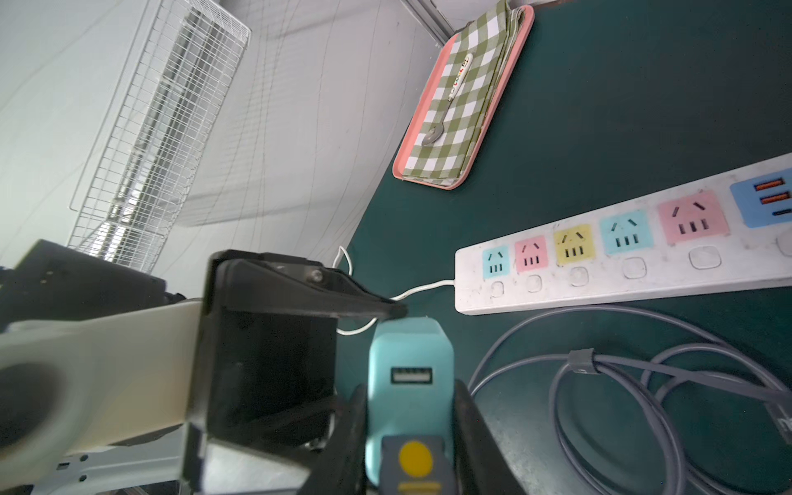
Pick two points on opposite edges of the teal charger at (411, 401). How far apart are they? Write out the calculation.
Actual size ≈ 2.4 cm
Edges: (367, 401), (452, 401)
Size in pixels = 452 - 367 = 85 px
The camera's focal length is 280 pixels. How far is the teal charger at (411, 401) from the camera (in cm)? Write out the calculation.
Distance = focal length · actual size / size in pixels = 280 · 2.4 / 85 = 7.9 cm
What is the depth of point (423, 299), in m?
0.433
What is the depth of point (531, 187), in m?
0.362
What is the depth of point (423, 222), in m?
0.495
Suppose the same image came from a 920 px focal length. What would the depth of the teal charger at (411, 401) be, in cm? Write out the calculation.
Distance = focal length · actual size / size in pixels = 920 · 2.4 / 85 = 26.0 cm
